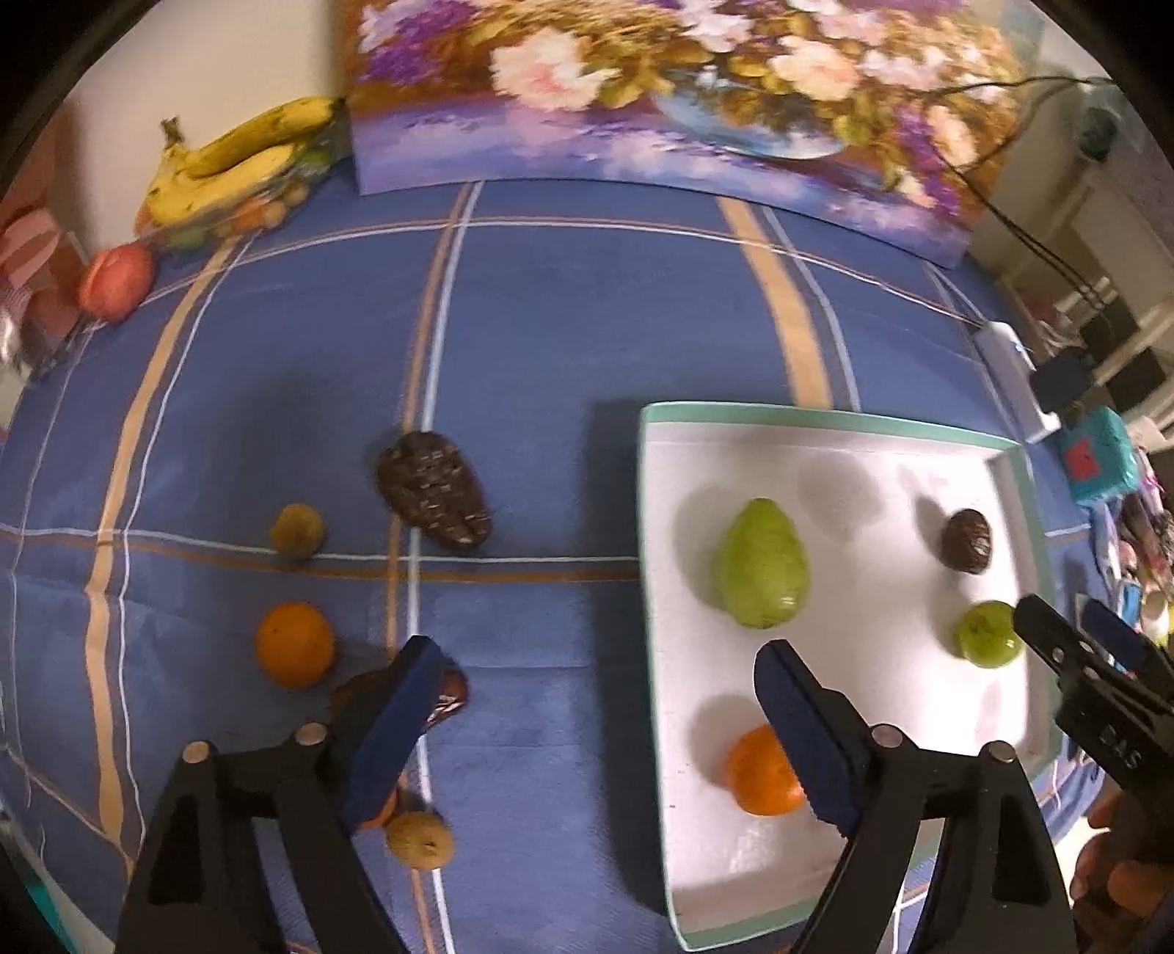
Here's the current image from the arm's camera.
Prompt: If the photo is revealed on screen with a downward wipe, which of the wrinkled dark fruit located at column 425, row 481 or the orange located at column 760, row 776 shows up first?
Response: The wrinkled dark fruit.

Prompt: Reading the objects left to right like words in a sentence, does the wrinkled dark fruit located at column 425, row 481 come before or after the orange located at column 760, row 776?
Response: Before.

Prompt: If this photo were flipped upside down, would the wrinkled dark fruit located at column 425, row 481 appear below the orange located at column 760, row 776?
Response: Yes.

